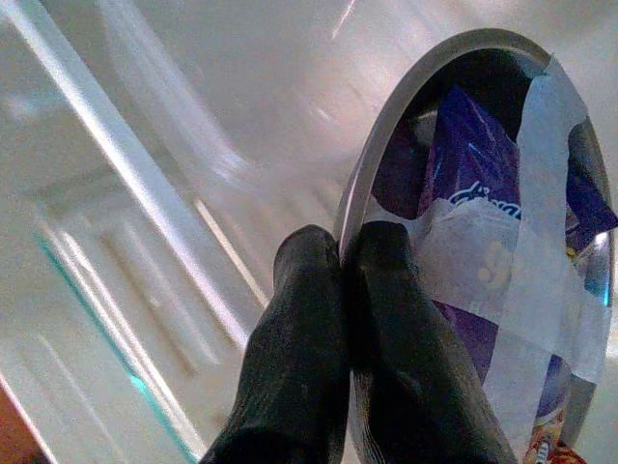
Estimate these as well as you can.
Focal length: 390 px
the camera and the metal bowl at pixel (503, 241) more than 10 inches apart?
no
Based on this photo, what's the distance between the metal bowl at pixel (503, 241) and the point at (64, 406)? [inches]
18.1 inches
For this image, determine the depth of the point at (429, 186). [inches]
5.0 inches
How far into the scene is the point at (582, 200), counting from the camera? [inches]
6.3 inches
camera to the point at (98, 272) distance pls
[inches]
9.9 inches
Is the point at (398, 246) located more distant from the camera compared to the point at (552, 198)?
no
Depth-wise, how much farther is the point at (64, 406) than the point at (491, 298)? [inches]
11.4 inches
